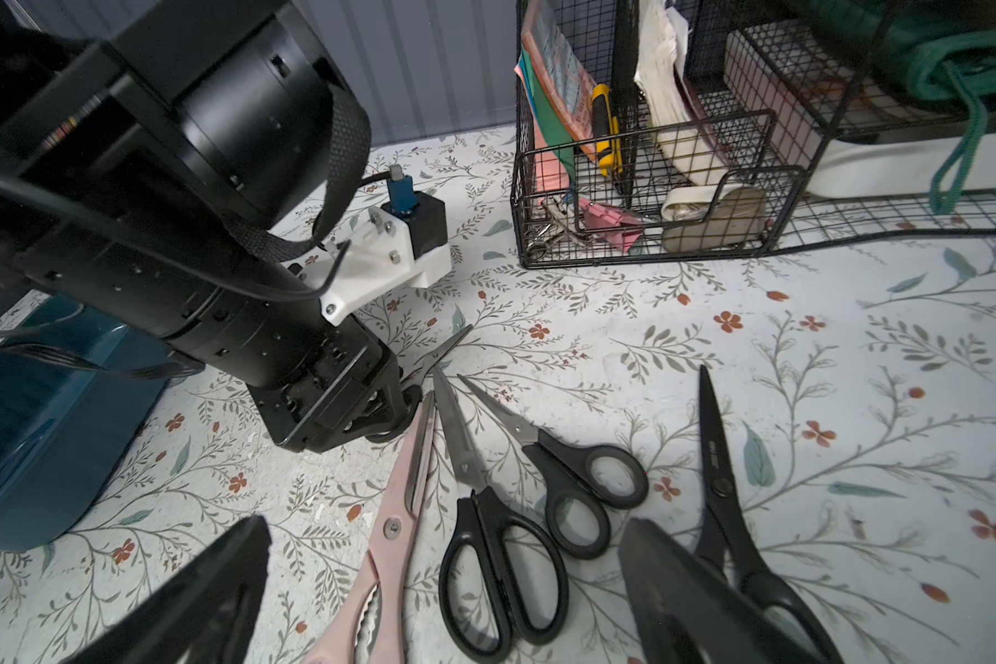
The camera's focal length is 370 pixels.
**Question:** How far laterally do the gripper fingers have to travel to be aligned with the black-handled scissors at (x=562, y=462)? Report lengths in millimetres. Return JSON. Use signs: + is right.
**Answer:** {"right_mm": 69}

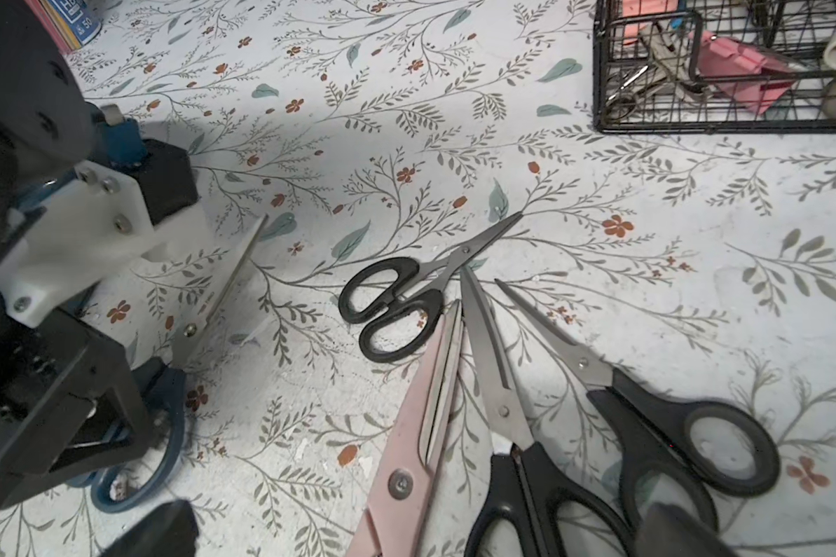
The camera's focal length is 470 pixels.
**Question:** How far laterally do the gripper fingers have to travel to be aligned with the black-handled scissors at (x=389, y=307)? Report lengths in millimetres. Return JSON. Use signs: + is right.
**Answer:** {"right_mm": -21}

